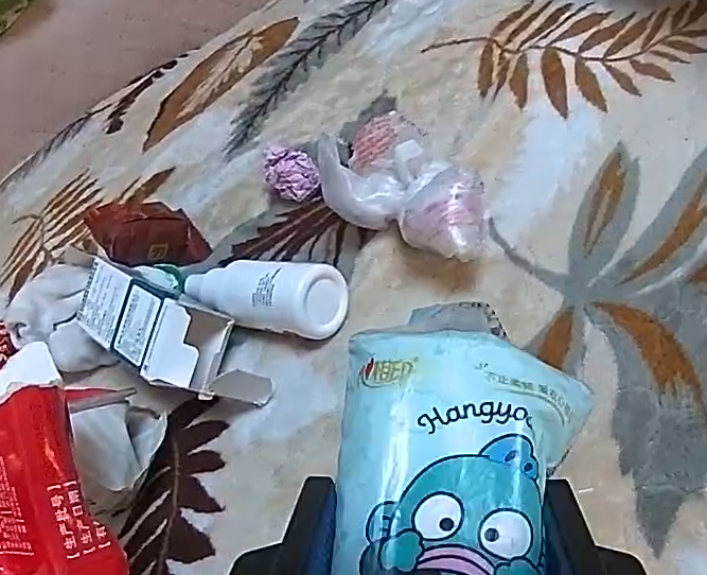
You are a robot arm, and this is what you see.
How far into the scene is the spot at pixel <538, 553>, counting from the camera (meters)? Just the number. 0.093
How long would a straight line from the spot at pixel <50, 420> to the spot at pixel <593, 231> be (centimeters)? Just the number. 20.2
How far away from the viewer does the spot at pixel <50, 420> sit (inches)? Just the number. 6.8
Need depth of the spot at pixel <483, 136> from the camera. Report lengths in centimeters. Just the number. 31.1
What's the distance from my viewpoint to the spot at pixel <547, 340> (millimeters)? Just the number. 217
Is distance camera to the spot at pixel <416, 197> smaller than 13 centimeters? no
